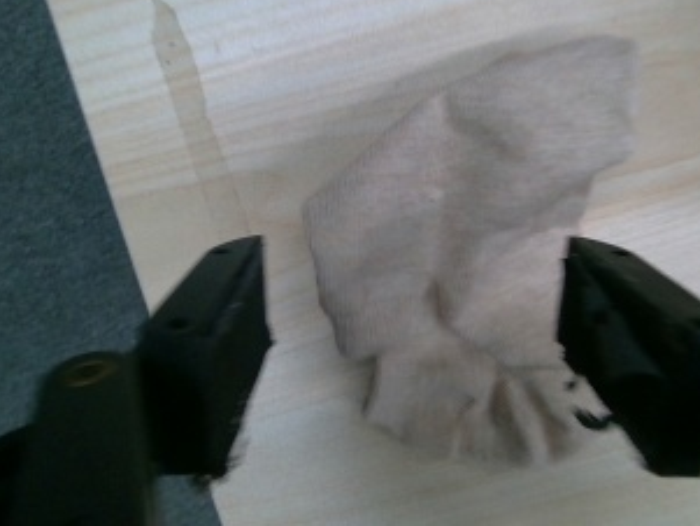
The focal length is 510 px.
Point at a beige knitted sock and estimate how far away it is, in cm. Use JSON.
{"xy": [443, 222], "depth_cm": 13.3}
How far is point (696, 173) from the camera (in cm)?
15.1
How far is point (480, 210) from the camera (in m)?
0.139
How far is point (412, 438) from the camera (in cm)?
15.9
